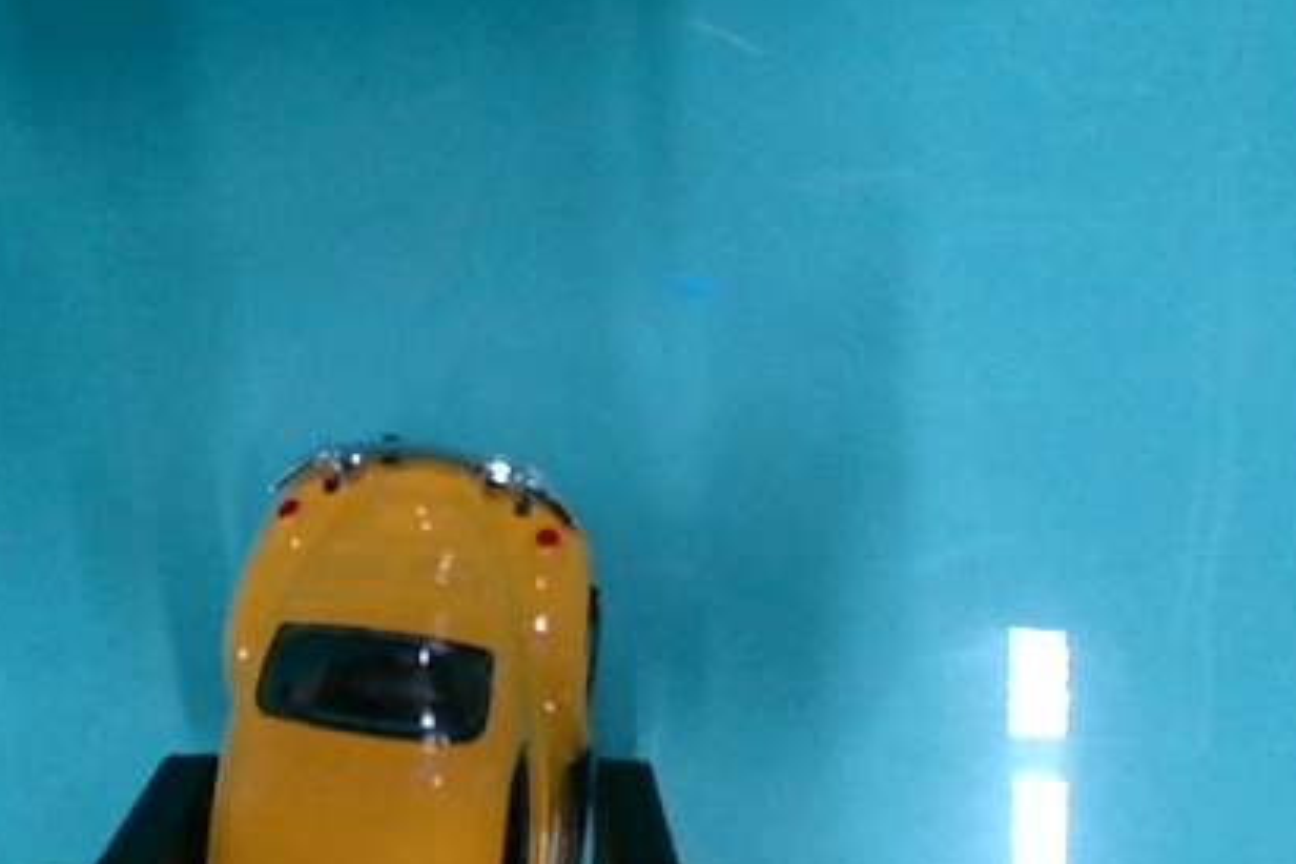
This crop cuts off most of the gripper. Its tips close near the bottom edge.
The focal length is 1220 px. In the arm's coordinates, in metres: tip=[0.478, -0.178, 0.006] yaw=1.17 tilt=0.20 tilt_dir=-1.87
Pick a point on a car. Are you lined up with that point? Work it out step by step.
Car: pixel (398, 726)
Spot straight below the gripper: (412, 827)
Offset right in the picture ≈ 0.004 m
Offset up in the picture ≈ 0.023 m
Picture right, in the arm's axes = (cos(yaw), sin(yaw)) = (cos(1.17), sin(1.17)) = (0.390, 0.921)
Picture up, in the arm's axes = (-sin(yaw), cos(yaw)) = (-0.921, 0.390)
Move = offset right * picture right + offset up * picture up = 0.004 * (0.390, 0.921) + 0.023 * (-0.921, 0.390) = (-0.020, 0.013) m
Goal = tip + move = (0.478, -0.178) + (-0.020, 0.013) = (0.458, -0.165) m
Distance to move = sqrt((-0.020)^2 + 0.013^2) = 0.024 m
Lined up (within 0.02 m)? 0.024 >= 0.02, so no
